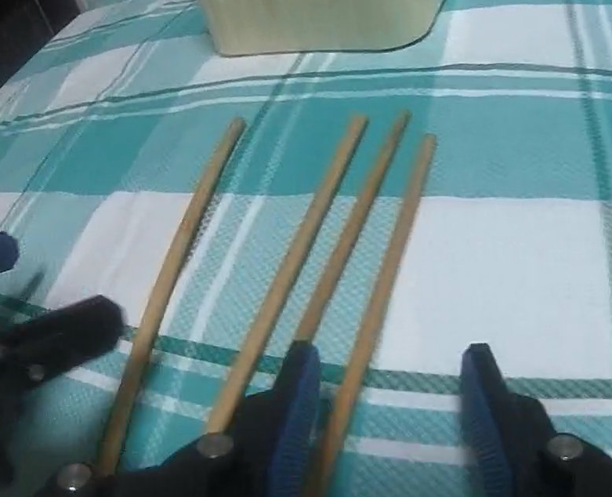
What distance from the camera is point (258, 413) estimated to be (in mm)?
97

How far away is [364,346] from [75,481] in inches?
3.96

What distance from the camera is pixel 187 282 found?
193 millimetres

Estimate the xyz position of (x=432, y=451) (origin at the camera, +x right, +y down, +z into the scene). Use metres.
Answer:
(0.034, 0.059, 0.125)

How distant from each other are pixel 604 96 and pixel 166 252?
219 mm

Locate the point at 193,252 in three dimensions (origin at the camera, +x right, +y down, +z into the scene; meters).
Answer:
(-0.048, 0.002, 0.204)

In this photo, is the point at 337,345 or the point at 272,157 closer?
the point at 337,345

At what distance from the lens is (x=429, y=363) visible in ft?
0.469

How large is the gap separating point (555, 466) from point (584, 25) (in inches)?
10.56

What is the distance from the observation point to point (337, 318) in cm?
16.3

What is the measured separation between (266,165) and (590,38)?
19.7 centimetres

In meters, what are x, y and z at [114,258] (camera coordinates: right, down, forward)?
(-0.092, 0.005, 0.217)

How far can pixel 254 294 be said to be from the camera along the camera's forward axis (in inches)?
7.08

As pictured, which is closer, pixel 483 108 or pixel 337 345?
pixel 337 345

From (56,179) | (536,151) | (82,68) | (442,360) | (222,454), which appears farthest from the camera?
(82,68)

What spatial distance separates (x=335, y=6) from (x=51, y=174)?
21.3 cm

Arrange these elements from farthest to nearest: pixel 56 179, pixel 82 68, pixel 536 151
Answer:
1. pixel 82 68
2. pixel 56 179
3. pixel 536 151

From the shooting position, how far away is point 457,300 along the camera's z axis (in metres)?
0.153

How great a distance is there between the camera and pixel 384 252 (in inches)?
6.81

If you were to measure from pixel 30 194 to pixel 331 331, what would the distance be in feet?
0.785

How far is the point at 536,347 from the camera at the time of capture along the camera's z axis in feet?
0.440

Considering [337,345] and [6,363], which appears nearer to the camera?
[6,363]

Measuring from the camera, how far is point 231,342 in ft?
0.556
